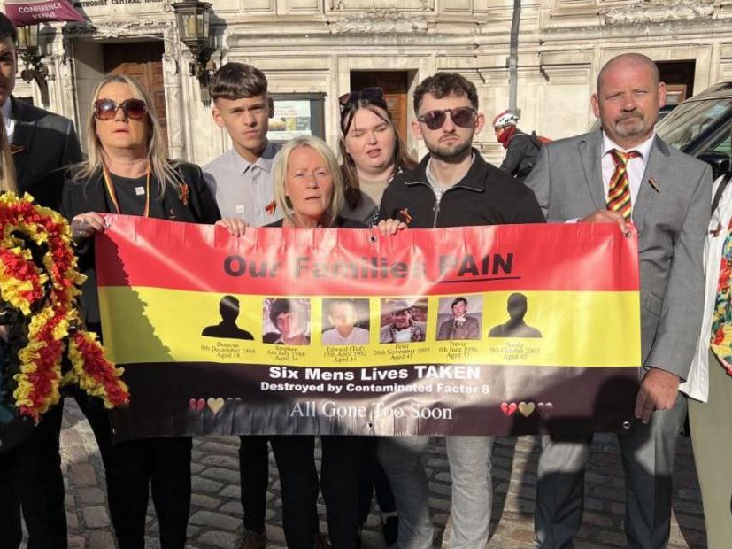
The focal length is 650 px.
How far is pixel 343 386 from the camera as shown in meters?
3.08

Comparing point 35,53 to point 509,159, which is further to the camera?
point 35,53

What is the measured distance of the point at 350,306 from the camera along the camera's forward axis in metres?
3.07

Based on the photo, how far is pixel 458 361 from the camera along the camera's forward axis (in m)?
3.08

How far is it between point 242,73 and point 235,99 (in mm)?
156

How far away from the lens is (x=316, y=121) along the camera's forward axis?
15.7 m

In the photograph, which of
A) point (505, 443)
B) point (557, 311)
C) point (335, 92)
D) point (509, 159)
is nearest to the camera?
point (557, 311)

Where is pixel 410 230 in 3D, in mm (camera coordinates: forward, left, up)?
(3051, -206, 205)

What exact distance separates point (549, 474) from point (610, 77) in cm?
192

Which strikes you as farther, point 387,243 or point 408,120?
point 408,120

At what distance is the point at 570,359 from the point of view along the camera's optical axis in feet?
10.0

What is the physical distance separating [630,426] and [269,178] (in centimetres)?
233

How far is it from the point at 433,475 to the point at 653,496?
163 centimetres

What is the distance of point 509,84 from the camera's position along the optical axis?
51.4 ft

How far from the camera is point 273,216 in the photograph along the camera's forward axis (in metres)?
3.51

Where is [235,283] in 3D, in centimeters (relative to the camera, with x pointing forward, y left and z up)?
(311, 63, -4)

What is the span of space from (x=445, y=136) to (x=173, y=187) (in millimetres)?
1339

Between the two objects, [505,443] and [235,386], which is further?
[505,443]

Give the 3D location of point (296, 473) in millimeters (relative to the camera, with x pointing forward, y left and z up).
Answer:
(3053, 325, -933)

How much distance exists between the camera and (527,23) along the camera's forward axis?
50.6 feet

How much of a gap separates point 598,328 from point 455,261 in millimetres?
730

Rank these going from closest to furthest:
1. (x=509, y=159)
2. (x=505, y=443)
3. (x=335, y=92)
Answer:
(x=505, y=443), (x=509, y=159), (x=335, y=92)

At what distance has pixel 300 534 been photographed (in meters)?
3.08
